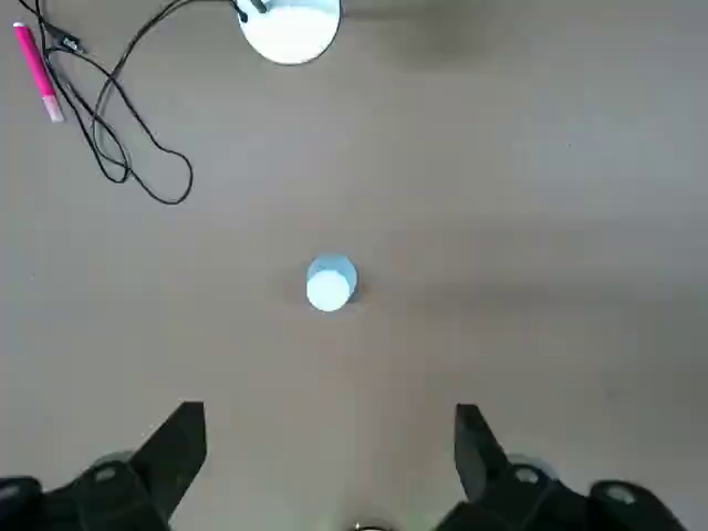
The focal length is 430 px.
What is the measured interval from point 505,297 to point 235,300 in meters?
0.418

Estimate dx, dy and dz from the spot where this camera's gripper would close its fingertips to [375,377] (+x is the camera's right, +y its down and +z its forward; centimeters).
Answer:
(4.0, 12.0, 53.4)

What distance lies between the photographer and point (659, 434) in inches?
27.65

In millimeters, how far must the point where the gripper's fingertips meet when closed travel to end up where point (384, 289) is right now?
509

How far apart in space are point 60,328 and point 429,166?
2.076 ft

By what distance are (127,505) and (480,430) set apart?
87mm

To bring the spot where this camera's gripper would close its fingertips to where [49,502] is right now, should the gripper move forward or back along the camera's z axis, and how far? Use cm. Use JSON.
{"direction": "back", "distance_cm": 6.0}

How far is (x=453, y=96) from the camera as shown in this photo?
1.988ft

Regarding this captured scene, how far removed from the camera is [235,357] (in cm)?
68.7

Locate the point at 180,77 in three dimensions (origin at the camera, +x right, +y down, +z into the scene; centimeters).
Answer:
(-24.9, -27.6, 60.6)

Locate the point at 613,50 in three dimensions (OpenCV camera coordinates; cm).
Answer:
(35.8, -30.8, 59.1)

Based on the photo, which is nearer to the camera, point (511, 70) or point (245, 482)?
point (511, 70)

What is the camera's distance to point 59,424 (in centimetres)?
71.5

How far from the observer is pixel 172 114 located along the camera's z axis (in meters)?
0.616

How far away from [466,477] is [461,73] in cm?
59.6

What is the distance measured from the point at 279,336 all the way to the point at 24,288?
408 millimetres

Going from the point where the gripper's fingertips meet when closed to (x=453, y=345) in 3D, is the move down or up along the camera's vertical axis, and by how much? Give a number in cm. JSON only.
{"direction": "down", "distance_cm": 6.6}

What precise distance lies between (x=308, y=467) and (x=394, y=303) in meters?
0.320

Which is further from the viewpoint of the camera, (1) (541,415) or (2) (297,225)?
(1) (541,415)

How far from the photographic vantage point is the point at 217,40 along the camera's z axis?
0.596m

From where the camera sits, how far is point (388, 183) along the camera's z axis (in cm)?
63.1

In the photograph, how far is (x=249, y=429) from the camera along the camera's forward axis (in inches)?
28.01

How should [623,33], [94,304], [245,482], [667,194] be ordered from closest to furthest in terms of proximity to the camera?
1. [623,33]
2. [667,194]
3. [94,304]
4. [245,482]

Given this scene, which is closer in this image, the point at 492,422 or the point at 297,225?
the point at 297,225

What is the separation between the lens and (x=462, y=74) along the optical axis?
600mm

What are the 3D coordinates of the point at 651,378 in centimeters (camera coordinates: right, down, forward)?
(47.4, 17.3, 68.4)

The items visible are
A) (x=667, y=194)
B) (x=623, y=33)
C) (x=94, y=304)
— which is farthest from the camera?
(x=94, y=304)
